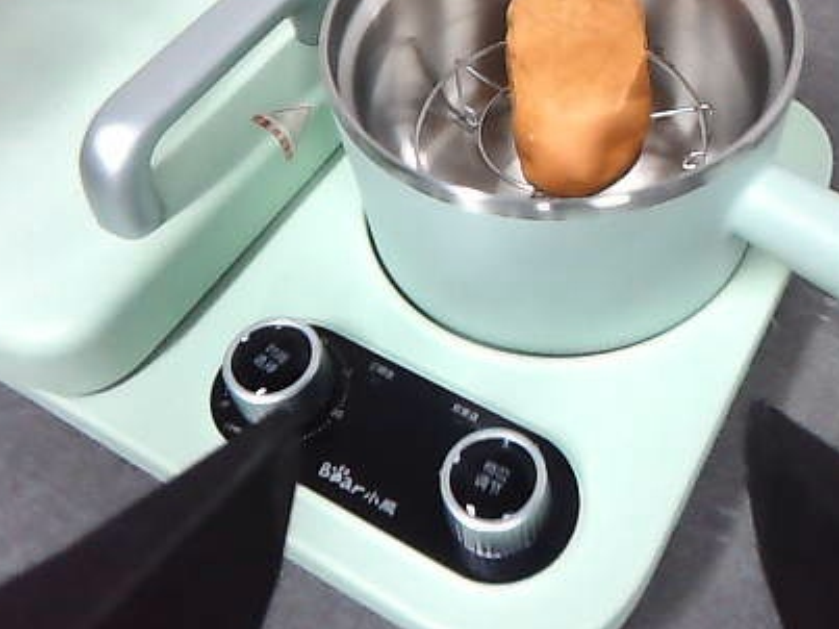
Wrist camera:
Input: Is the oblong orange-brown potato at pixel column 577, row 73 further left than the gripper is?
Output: no
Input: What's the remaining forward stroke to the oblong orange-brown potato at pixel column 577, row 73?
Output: 0.189 m
